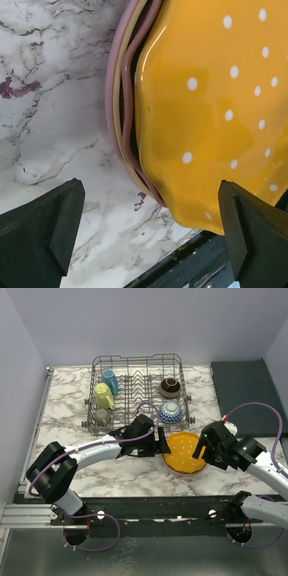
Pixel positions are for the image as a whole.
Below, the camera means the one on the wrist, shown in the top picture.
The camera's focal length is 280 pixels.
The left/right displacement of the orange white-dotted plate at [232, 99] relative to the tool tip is 2.2 in right.
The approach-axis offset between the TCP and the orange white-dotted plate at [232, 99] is 2.9 in.
